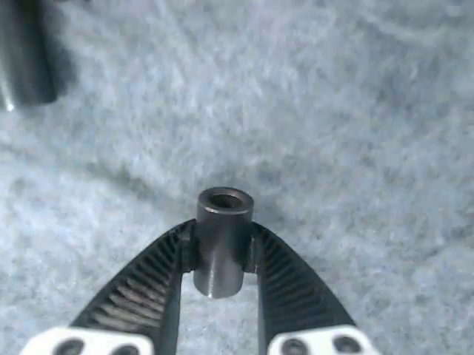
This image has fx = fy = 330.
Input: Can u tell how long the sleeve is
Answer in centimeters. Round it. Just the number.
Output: 4
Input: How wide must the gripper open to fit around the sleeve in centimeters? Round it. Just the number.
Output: 2
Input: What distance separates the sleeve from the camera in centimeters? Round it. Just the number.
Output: 11
